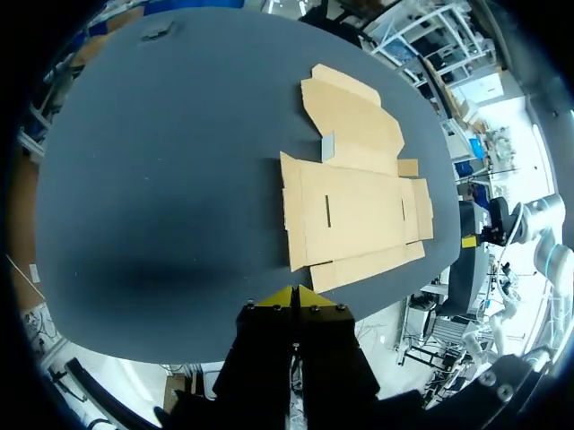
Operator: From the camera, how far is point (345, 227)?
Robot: About 10.7 inches from the camera.
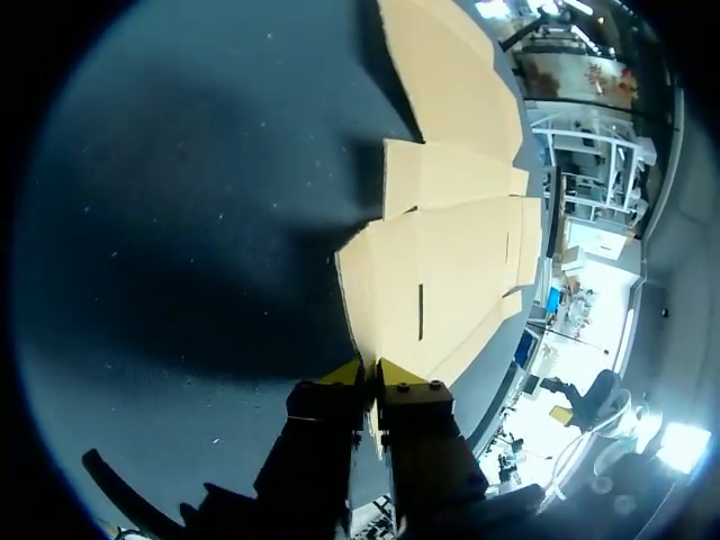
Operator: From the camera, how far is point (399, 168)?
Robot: About 4.1 inches from the camera.
